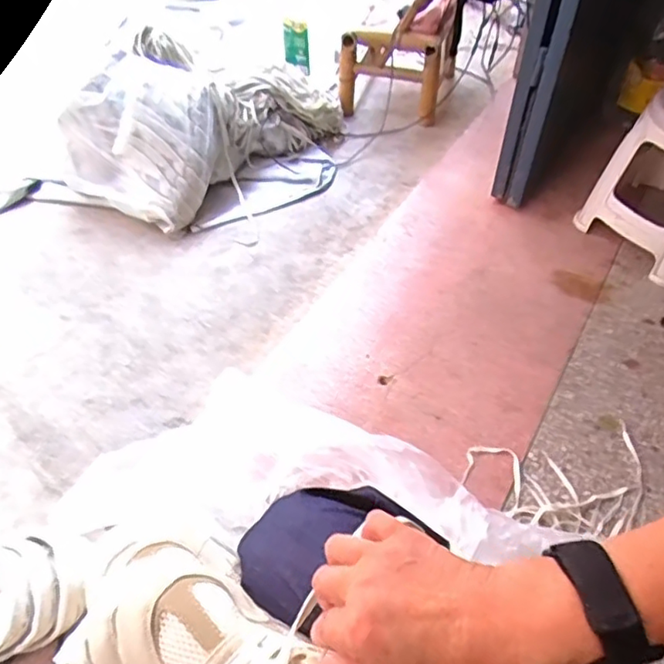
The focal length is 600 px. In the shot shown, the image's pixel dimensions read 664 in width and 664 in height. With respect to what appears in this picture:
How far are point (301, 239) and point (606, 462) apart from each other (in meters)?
0.82

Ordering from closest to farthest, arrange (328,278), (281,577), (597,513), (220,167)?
1. (281,577)
2. (597,513)
3. (328,278)
4. (220,167)

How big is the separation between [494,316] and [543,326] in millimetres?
100

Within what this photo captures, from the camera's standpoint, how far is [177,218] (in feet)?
4.68

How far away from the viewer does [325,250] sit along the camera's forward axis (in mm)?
1413

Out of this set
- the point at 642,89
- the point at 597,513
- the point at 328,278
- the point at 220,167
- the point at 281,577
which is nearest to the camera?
the point at 281,577

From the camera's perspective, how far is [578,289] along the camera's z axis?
130.4cm

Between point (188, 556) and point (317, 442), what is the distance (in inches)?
20.09

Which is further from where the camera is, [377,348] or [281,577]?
[377,348]

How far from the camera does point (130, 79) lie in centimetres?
138.8

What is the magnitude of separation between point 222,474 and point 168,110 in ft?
3.00

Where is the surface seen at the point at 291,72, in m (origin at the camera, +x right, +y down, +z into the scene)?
(-0.112, -0.713, 1.641)

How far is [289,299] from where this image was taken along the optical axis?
1284 millimetres

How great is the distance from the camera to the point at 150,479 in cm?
89.2

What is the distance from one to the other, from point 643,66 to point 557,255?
652 millimetres

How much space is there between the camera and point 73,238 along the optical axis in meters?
1.46

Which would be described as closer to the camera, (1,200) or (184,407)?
(184,407)

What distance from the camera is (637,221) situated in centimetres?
134.2

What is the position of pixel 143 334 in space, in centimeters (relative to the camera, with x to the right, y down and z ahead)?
(-38.9, 0.6, 122.7)

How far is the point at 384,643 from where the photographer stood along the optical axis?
28.8cm

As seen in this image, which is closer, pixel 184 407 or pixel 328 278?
pixel 184 407

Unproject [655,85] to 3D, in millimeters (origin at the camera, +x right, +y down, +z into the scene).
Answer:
(927, -708, 1710)

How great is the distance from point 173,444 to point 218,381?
177 millimetres
